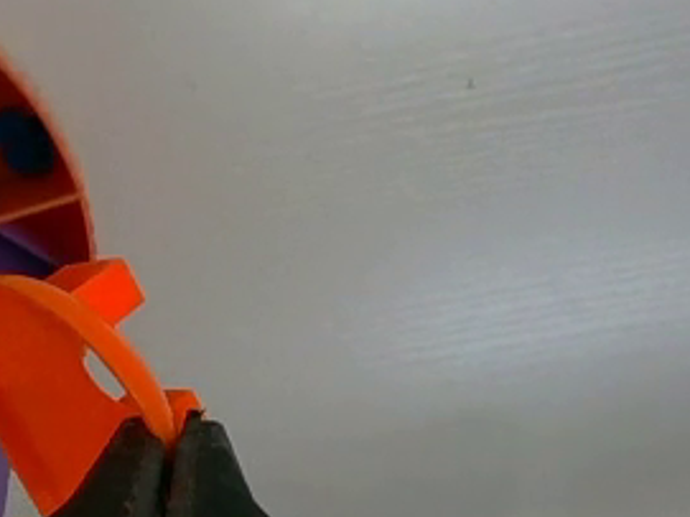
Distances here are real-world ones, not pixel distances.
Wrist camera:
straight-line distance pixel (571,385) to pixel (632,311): 4 cm
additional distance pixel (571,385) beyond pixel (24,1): 9 cm
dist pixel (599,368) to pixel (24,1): 26 cm
